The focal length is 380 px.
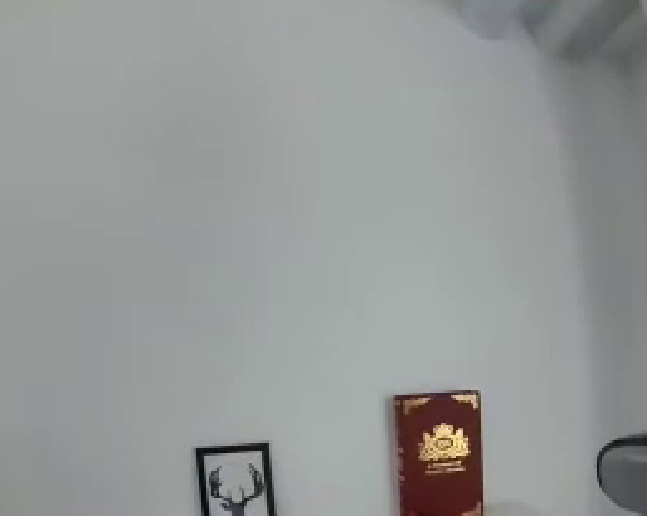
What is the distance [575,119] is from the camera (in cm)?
96.6

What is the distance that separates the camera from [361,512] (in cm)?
65.6

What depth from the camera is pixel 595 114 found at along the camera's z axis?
97.9 cm

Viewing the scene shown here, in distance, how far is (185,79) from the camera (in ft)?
3.08

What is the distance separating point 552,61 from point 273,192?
2.940 feet

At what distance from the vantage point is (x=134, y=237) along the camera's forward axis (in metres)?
0.82

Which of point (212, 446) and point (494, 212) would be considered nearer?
point (212, 446)

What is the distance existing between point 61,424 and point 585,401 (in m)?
1.21

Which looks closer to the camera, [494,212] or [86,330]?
[86,330]

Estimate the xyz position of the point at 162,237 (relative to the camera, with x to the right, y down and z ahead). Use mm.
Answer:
(-342, -54, 818)

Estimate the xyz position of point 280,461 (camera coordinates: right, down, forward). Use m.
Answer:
(-0.094, 0.403, 0.686)

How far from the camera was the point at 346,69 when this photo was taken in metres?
0.96

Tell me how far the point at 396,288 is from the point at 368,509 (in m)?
0.48

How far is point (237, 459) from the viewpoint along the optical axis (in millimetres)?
677

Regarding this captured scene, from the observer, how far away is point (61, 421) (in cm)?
69.6

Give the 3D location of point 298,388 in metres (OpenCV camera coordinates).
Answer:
(-0.054, 0.259, 0.733)

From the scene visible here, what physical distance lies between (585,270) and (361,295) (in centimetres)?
56.7

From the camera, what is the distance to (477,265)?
0.82 metres

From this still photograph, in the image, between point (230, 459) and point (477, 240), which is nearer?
point (230, 459)

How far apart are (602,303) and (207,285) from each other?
0.93 m

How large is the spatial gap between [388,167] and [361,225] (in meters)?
0.16
